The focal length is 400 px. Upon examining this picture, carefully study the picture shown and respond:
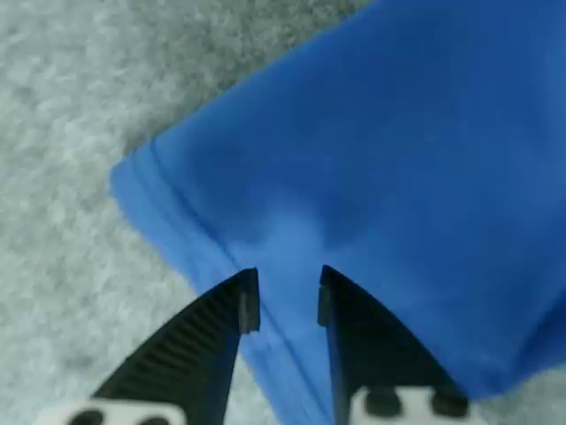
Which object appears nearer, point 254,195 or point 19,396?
point 254,195

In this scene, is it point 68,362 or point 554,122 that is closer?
point 554,122

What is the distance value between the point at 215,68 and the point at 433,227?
0.092m

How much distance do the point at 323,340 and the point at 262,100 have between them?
97mm

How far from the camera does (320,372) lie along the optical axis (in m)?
0.170

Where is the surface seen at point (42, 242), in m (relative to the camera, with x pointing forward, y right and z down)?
(0.143, -0.085, 0.010)

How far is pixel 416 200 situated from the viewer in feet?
0.460

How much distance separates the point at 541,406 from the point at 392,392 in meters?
0.150

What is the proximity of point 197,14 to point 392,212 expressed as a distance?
9.0cm

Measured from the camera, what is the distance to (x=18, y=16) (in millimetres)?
118

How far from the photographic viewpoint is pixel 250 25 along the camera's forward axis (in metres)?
0.119

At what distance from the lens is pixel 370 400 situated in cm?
7.5

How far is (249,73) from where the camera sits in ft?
0.408

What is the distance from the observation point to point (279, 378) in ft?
0.560

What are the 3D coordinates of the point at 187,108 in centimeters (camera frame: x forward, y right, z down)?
(12.8, -3.0, -3.4)

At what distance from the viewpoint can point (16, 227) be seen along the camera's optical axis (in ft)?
0.463

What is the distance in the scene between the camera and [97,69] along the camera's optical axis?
0.124m

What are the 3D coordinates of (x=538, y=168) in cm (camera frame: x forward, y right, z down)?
(13.6, 8.7, -1.5)

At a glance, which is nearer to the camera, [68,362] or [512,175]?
[512,175]

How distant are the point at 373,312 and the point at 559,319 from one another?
98 millimetres

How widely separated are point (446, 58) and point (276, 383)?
0.460ft
